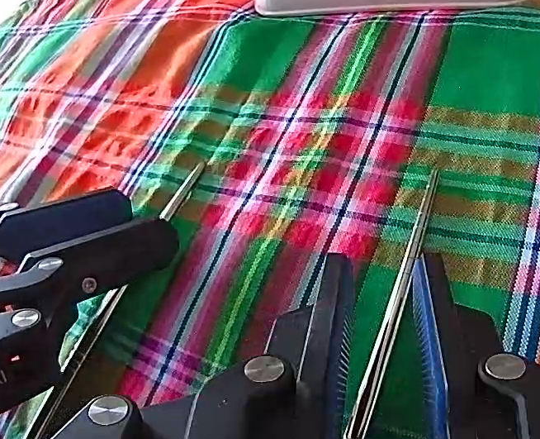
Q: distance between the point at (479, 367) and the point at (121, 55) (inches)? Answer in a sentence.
The vector from the point at (479, 367) to the point at (121, 55) has a length of 10.0 in.

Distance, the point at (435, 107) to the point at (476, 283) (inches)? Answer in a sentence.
The point at (435, 107) and the point at (476, 283) sit about 2.7 in from each other.

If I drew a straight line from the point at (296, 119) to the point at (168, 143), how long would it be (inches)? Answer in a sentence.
The point at (168, 143) lies at a distance from the point at (296, 119) of about 2.3 in.

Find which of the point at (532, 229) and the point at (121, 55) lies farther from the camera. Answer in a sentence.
Out of the point at (532, 229) and the point at (121, 55), the one further from the camera is the point at (121, 55).

